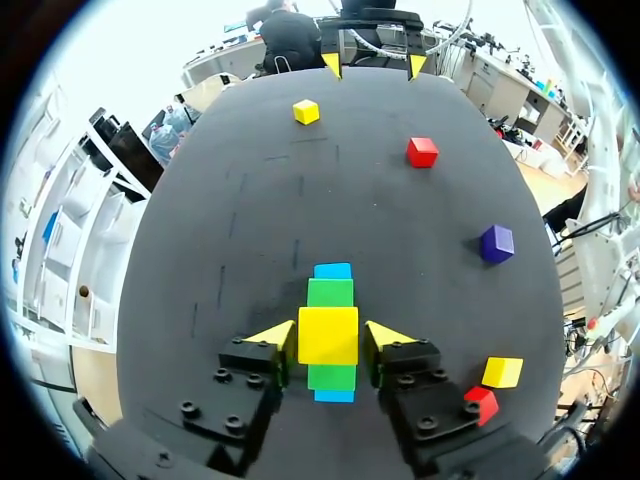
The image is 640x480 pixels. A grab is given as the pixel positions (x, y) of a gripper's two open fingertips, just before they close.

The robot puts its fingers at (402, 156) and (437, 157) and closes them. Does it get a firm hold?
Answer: Yes

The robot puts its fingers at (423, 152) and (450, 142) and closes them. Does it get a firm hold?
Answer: No

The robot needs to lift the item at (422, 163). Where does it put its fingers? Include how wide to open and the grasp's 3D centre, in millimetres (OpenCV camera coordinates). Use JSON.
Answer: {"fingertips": [[399, 154], [440, 161]], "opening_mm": 62, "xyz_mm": [125, -119, 252]}

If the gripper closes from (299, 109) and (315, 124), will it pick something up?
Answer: Yes

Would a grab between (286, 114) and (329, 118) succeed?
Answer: Yes

